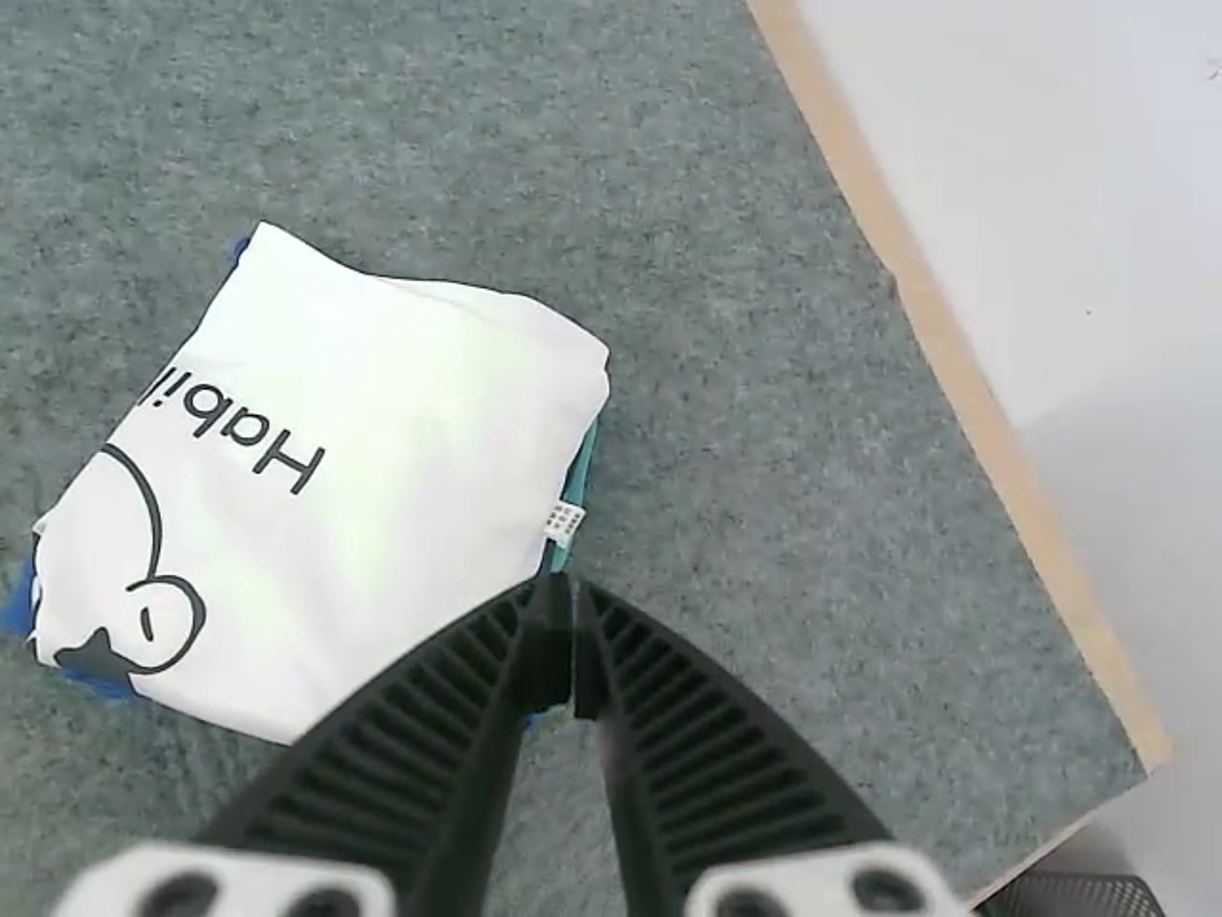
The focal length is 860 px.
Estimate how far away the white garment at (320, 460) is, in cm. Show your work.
Physical size ≈ 15.5 cm
Endpoints: (216, 721), (393, 282)
Apparent size = √((393 - 216)² + (721 - 282)²) = 473 px
Depth = focal length · physical size / apparent size = 860 · 15.5 / 473 = 28.2 cm
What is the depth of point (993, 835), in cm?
40.6
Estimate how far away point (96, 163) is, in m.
0.358
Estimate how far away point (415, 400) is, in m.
0.293
